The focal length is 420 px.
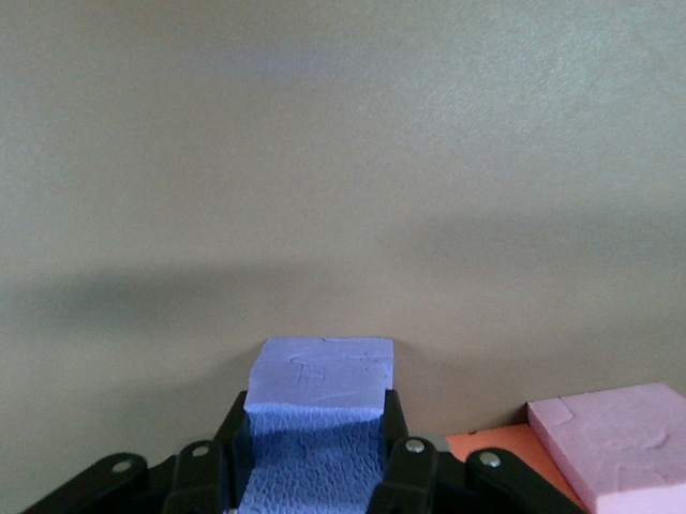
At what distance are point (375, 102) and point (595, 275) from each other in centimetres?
12.4

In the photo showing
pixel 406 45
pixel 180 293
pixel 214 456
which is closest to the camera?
pixel 214 456

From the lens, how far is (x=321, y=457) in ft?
0.45

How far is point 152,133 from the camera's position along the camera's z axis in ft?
0.59

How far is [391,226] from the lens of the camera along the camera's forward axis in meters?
0.18

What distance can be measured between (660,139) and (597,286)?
0.07 meters

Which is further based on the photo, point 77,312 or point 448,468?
point 77,312

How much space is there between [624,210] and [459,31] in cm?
10.5

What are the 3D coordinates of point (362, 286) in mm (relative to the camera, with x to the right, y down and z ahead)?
(8, 13, 189)

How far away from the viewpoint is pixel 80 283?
193mm

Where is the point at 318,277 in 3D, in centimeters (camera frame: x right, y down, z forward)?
(-1.2, 0.9, 18.9)

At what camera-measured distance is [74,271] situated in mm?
192

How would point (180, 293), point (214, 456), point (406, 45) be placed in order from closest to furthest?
point (214, 456) < point (406, 45) < point (180, 293)

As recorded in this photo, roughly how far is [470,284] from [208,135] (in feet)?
0.44

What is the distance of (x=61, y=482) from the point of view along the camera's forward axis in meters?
0.21

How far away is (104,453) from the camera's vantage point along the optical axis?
210 mm

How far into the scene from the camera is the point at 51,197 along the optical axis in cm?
18.6

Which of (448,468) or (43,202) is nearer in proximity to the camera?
(448,468)

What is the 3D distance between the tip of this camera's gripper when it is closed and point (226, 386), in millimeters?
59

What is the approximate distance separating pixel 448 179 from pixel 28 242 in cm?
19.4

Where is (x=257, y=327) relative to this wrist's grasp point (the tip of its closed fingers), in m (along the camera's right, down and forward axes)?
(-0.030, -0.028, 0.030)

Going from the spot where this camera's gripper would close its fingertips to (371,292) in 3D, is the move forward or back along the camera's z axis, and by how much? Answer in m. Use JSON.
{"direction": "forward", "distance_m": 0.026}

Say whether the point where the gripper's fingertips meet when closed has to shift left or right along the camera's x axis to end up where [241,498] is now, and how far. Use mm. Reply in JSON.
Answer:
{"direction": "left", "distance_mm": 22}

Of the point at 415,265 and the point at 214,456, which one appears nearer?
the point at 214,456

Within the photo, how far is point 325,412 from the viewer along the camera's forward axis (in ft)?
0.44

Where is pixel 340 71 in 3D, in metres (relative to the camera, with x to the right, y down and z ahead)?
(-0.002, -0.079, 0.173)

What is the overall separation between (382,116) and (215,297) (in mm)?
110
